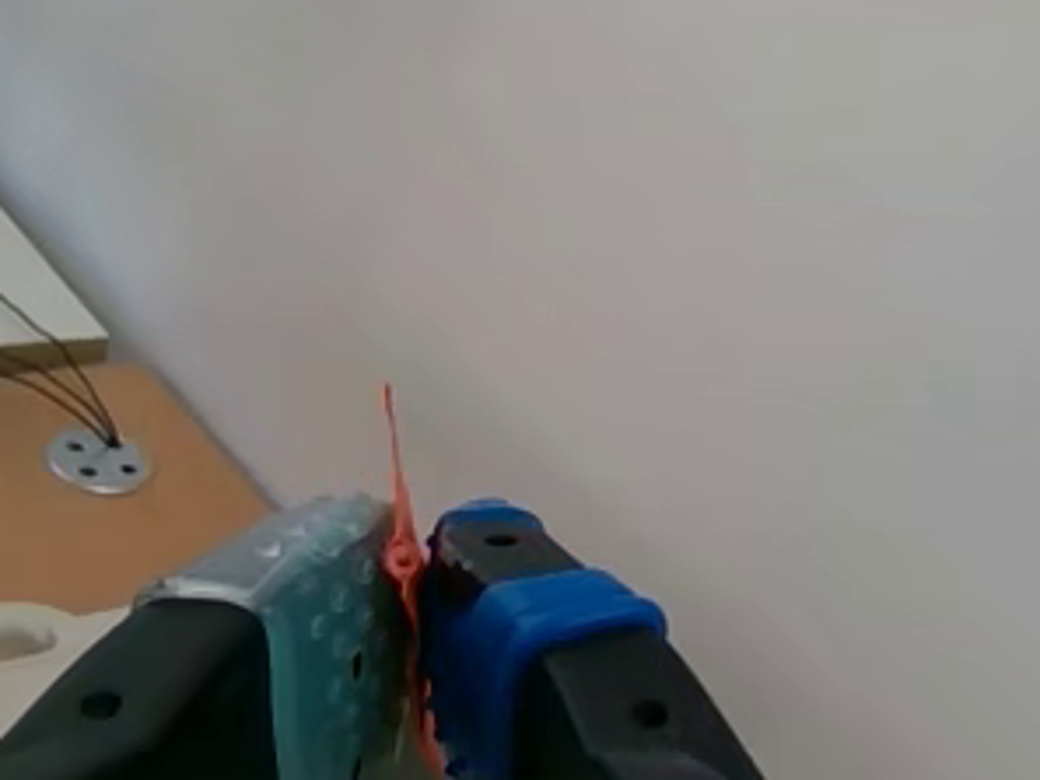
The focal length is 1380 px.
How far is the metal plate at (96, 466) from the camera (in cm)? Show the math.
Actual span ≈ 7.5 cm
Edge pixels: (47, 449), (148, 478)
Span in the image = √((148 − 47)² + (478 − 449)²) = 105 px
Distance from the camera = focal length × actual span / span in the image = 1380 × 7.5 / 105 = 98.6 cm
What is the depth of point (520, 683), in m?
0.102
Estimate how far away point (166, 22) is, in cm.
103.5
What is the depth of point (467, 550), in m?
0.116
